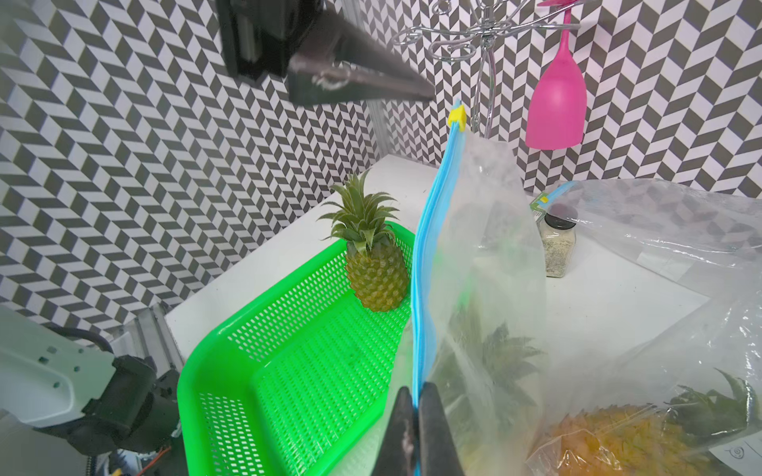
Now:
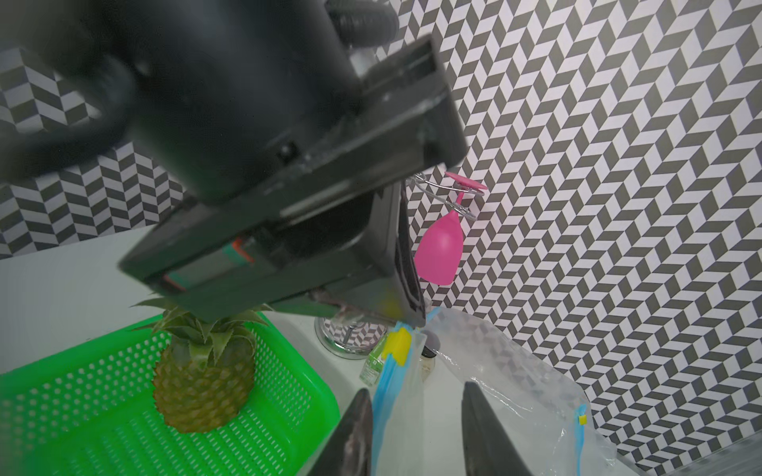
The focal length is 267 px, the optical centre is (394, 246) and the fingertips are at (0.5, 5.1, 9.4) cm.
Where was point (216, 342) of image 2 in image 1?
[367, 235]
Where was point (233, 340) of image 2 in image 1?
[379, 235]
